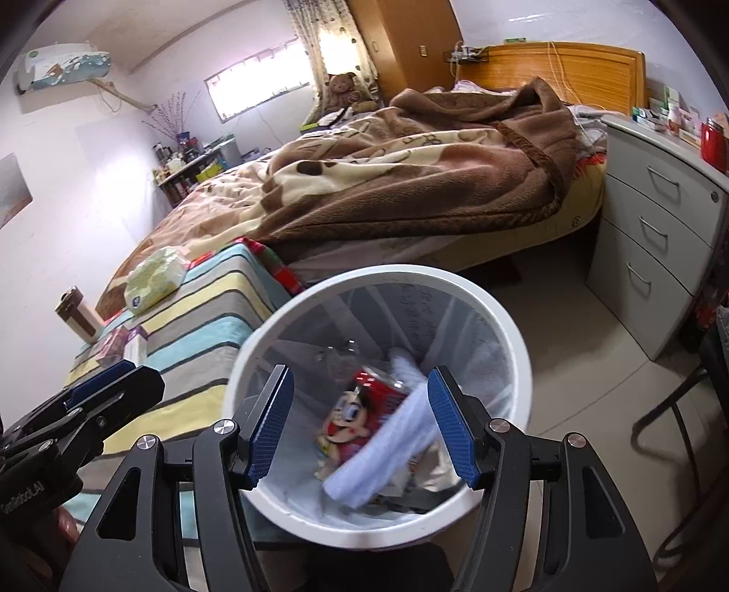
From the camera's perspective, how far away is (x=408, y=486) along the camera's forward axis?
0.182 meters

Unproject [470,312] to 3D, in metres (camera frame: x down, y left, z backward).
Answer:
(0.009, -0.095, -0.223)

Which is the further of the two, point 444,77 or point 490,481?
point 444,77

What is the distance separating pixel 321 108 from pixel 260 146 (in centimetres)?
69.6

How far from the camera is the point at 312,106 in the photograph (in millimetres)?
2108

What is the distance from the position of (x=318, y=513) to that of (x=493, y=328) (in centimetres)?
18.7

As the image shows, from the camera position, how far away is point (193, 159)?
76.95 inches

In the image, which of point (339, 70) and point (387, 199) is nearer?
point (387, 199)

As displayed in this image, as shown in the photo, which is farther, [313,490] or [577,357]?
[577,357]

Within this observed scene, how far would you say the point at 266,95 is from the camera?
1983mm

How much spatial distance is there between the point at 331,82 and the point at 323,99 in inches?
7.07

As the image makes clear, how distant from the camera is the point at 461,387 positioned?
0.849ft

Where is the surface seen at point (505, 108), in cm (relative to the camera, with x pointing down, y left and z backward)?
(-58.7, -44.5, -61.0)

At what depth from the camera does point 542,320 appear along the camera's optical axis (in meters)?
0.708

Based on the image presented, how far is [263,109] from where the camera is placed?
81.11 inches

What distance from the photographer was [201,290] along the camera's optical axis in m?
0.388

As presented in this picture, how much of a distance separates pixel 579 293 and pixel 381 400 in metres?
0.890
